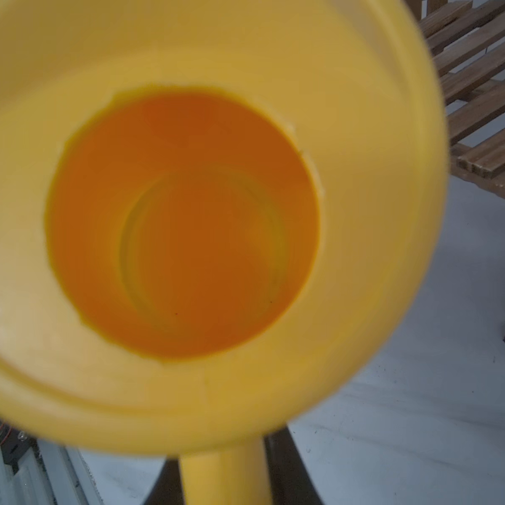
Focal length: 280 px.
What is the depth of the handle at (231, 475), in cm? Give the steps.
Actual span ≈ 1.8 cm
Opposite edges: (182, 482), (267, 470)
Apparent span = √((267 − 182)² + (482 − 470)²) = 86 px
Distance = focal length × actual span ÷ apparent span = 280 × 1.8 ÷ 86 = 5.9 cm
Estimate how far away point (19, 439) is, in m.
0.384
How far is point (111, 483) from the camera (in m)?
0.307
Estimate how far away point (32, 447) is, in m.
0.382
